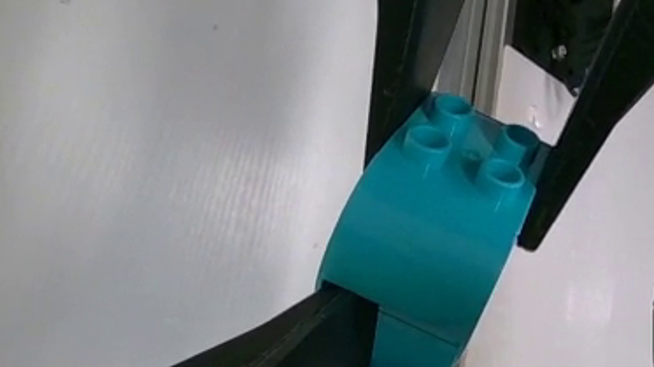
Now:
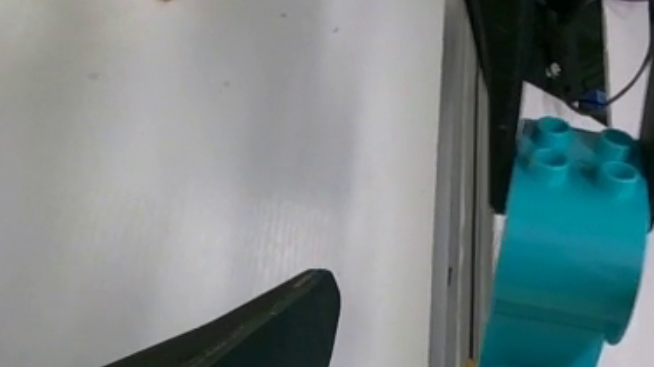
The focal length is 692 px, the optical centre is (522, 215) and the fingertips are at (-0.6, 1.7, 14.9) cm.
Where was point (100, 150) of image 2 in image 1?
[68, 84]
